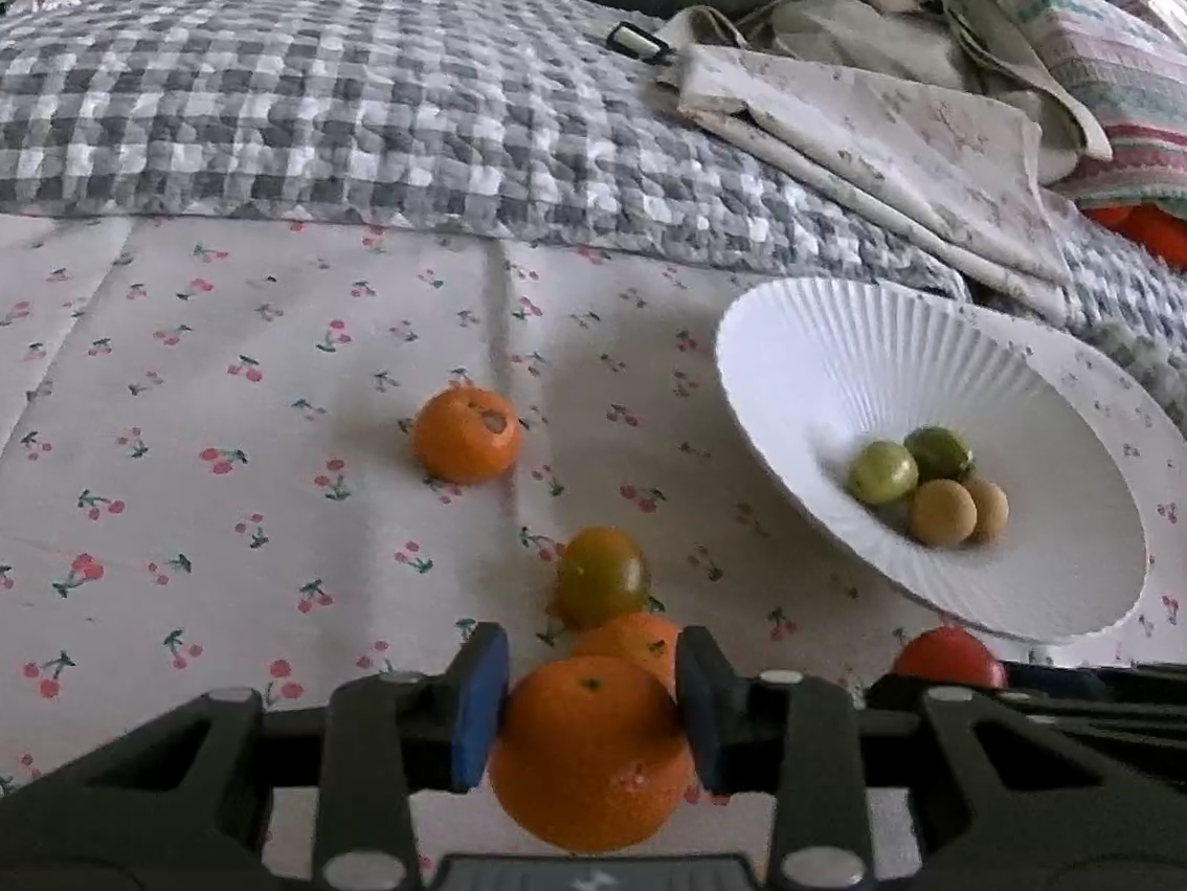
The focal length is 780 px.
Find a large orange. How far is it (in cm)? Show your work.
Location: (466, 438)
Opposite edges: (411, 435), (520, 435)
Apparent size = 520 - 411 = 109 px
Physical size ≈ 3.8 cm
Distance = focal length · physical size / apparent size = 780 · 3.8 / 109 = 27.2 cm
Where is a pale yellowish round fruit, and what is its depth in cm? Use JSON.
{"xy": [943, 508], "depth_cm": 29.0}
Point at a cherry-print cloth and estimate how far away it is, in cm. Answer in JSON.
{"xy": [82, 475], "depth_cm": 23.1}
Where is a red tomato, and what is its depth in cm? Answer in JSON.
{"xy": [948, 654], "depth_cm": 22.1}
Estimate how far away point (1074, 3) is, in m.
0.59
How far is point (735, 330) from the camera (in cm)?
31.8
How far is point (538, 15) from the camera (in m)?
0.65
